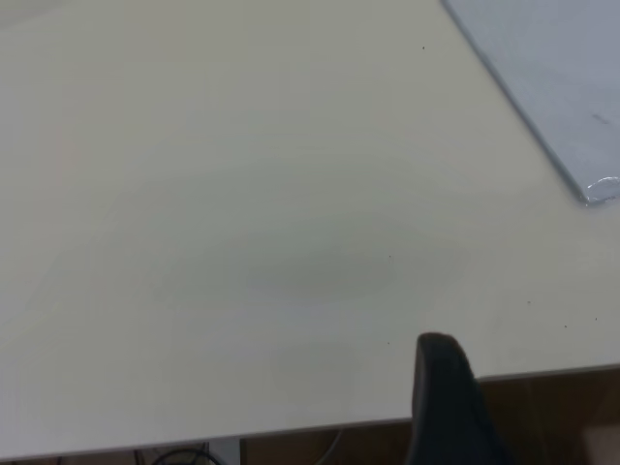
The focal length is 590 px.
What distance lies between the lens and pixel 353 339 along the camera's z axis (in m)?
0.455

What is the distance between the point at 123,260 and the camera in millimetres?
488

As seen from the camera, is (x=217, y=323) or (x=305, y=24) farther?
(x=305, y=24)

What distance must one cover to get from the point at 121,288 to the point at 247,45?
26.7 cm

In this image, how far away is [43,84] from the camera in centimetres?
56.8

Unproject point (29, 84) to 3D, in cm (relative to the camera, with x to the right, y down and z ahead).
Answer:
(-27.2, -14.7, 56.9)

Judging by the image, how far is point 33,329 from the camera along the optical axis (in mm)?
464

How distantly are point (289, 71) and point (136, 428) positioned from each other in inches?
13.52

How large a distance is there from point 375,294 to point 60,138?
31.8cm

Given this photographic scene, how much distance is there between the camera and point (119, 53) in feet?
1.907

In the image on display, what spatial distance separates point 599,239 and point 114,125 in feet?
1.412

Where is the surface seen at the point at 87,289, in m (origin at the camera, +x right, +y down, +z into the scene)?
(-0.183, 0.040, 0.478)

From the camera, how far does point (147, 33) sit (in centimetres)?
59.1

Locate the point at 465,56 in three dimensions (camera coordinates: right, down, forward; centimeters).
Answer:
(14.2, -17.5, 56.9)

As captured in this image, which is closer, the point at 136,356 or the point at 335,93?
the point at 136,356

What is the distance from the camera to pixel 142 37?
589 millimetres

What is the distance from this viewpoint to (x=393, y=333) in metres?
0.455

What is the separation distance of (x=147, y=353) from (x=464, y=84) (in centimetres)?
36.7

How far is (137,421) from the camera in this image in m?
0.432

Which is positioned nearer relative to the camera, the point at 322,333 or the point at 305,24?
the point at 322,333

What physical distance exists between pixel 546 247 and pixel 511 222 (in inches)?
1.35
